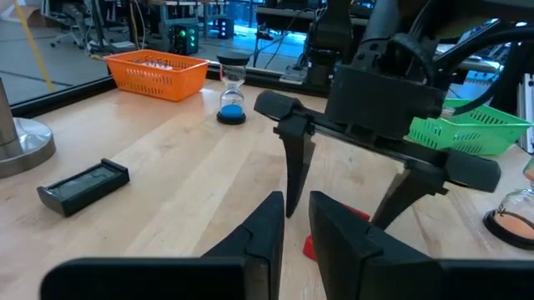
The red block at x=306, y=249 is fixed in place; which horizontal direction should the green basket at x=481, y=132 be shifted to reach it? left
If the red block at x=306, y=249 stays put, does the green basket at x=481, y=132 need a nudge closer to the camera or farther from the camera to meet it? closer
Gripper should avoid the red block at x=306, y=249. Up or down in the image? up
Tell me whether the red block at x=306, y=249 needs to go down or up in the image to reach the green basket at x=481, y=132. up
